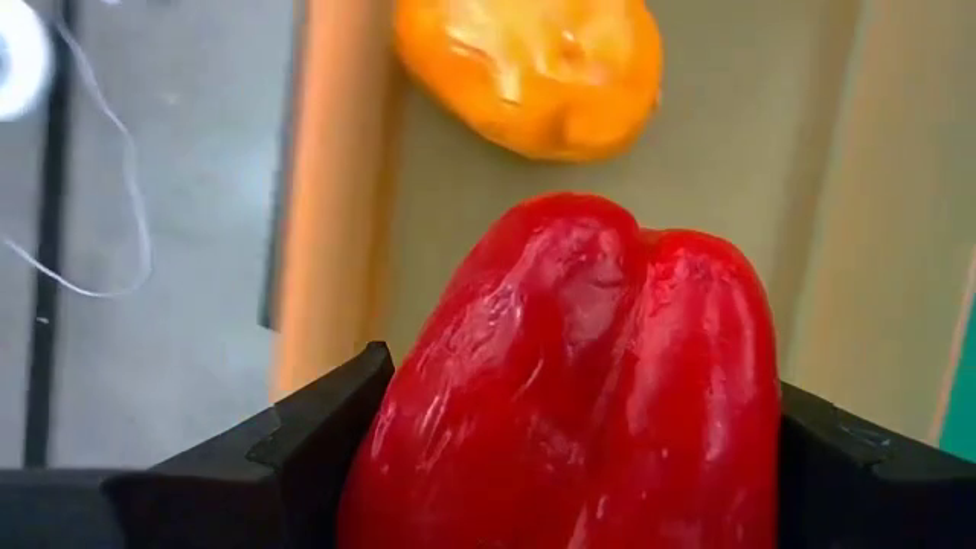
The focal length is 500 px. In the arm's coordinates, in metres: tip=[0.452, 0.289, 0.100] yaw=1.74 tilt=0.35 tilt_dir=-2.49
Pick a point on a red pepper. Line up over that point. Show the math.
Red pepper: at (574, 433)
Spot straight below the gripper: (538, 365)
Gap right in the picture ≈ 0.009 m
Gap up in the picture ≈ -0.001 m
Picture right, in the arm's axes = (cos(yaw), sin(yaw)) = (cos(1.74), sin(1.74)) = (-0.168, 0.986)
Picture up, in the arm's axes = (-sin(yaw), cos(yaw)) = (-0.986, -0.168)
Move = gap right × picture right + gap up × picture up = 0.009 × (-0.168, 0.986) + (-0.001) × (-0.986, -0.168) = (-0.001, 0.009) m
New position = tip + move = (0.452, 0.289) + (-0.001, 0.009) = (0.451, 0.298) m
Distance to move = √((-0.001)² + 0.009²) = 0.009 m
Lined up before moving (within 0.02 m)? 0.009 < 0.02, so yes
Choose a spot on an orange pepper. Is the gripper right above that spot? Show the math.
Orange pepper: at (543, 67)
Spot straight below the gripper: (538, 365)
Gap right in the picture ≈ -0.001 m
Gap up in the picture ≈ 0.078 m
Picture right, in the arm's axes = (cos(yaw), sin(yaw)) = (cos(1.74), sin(1.74)) = (-0.168, 0.986)
Picture up, in the arm's axes = (-sin(yaw), cos(yaw)) = (-0.986, -0.168)
Move = gap right × picture right + gap up × picture up = -0.001 × (-0.168, 0.986) + 0.078 × (-0.986, -0.168) = (-0.077, -0.014) m
New position = tip + move = (0.452, 0.289) + (-0.077, -0.014) = (0.375, 0.275) m
Distance to move = √((-0.077)² + (-0.014)²) = 0.078 m
Lined up (within 0.02 m)? 0.078 ≥ 0.02, so no
